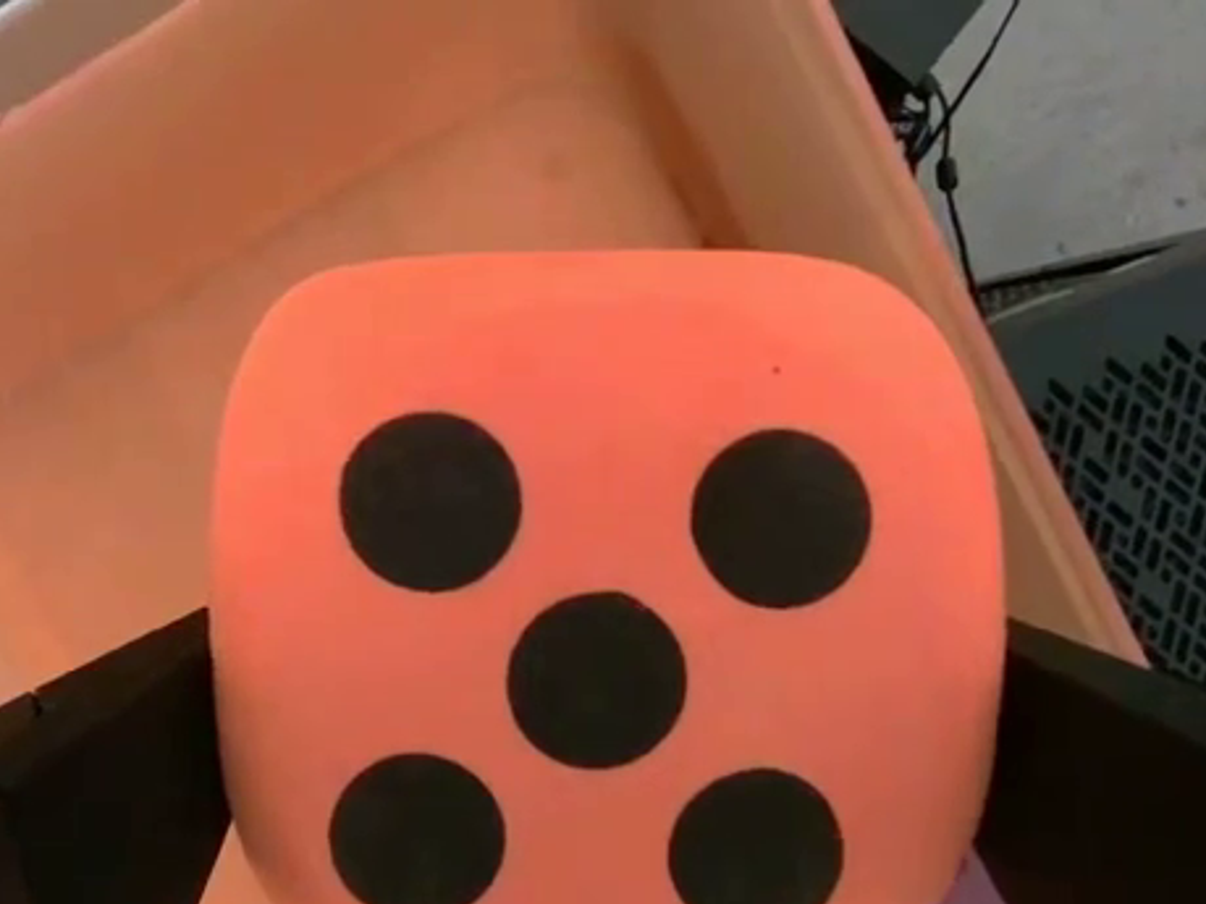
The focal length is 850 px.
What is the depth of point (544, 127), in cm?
15.7
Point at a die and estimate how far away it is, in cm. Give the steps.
Position in the image: (606, 585)
Edges: (211, 597), (1002, 597)
Size in the image = 1002 - 211 = 791 px
True size ~ 7.3 cm
Depth = focal length * true size / size in the image = 850 * 7.3 / 791 = 7.8 cm
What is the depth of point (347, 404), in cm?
7.7
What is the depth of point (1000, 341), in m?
0.426
